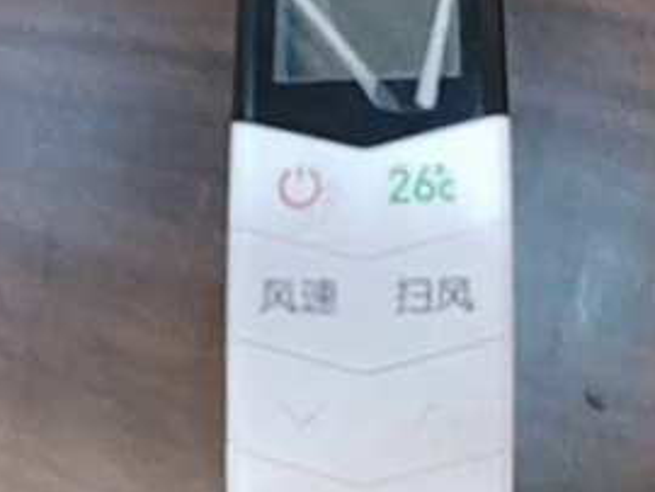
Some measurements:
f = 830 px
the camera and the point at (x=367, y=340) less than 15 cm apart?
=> Yes.
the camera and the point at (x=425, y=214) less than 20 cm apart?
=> Yes.
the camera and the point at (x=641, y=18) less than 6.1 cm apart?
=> No.
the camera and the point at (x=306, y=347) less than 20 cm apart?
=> Yes.
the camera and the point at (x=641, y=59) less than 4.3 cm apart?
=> No.
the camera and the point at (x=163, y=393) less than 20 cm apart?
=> Yes.
